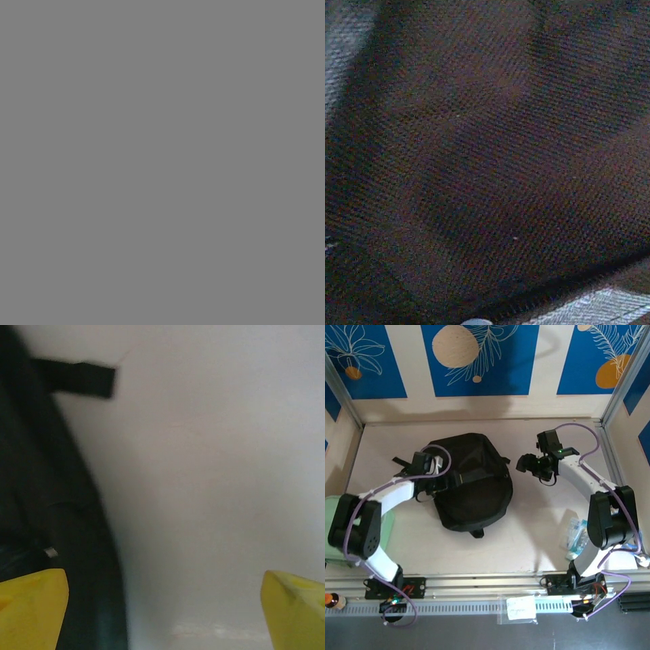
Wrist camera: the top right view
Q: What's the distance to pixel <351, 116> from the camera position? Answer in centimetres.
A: 9.6cm
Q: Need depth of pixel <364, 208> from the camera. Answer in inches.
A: 3.7in
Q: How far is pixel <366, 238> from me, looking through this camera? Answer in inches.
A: 3.7in
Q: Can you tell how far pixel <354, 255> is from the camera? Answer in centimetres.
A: 9.2cm
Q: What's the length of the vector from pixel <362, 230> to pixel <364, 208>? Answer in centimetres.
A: 0.5cm
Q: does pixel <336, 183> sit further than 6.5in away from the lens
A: no
